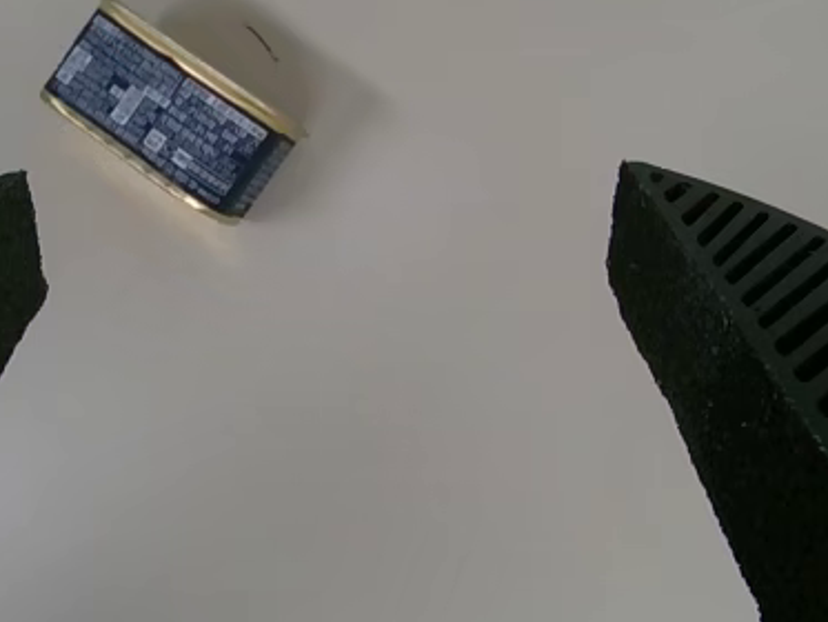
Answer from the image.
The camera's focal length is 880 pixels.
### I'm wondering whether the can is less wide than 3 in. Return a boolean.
True

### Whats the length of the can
3.7 in

